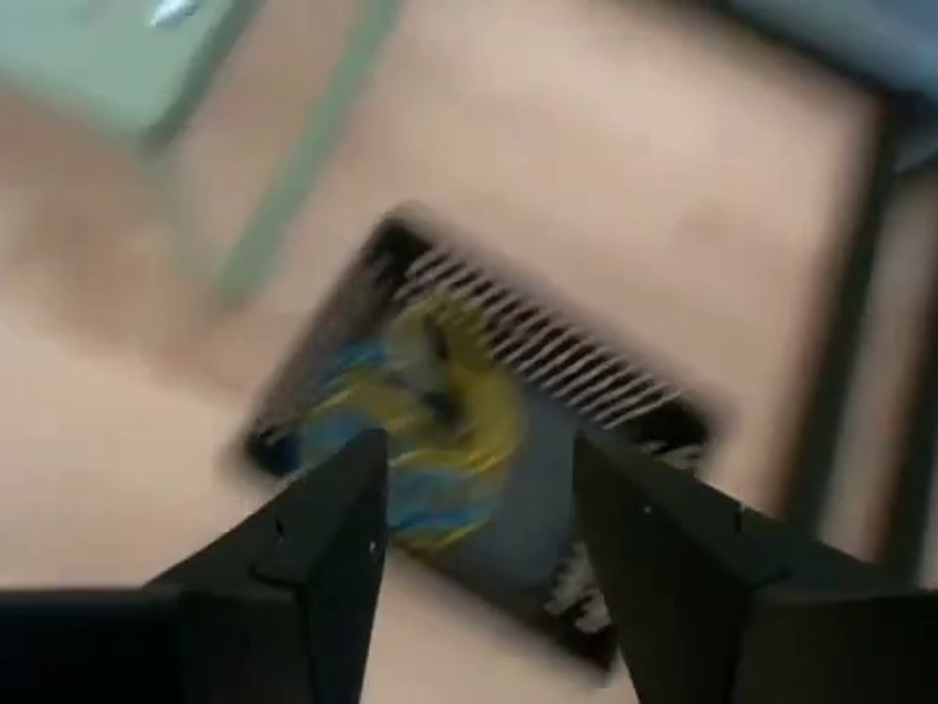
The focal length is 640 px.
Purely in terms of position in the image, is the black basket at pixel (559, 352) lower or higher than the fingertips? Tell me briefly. In the image, the black basket at pixel (559, 352) appears higher than the fingertips.
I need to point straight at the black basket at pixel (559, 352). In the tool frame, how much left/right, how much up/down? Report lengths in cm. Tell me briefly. Go 4.2 cm to the right and 3.7 cm down.
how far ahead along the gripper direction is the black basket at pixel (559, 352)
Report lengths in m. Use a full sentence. Along the gripper's pointing direction, the black basket at pixel (559, 352) lies ahead of the fingertips by 0.147 m.
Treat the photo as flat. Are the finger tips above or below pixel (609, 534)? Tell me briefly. In the photo, the finger tips are above pixel (609, 534).
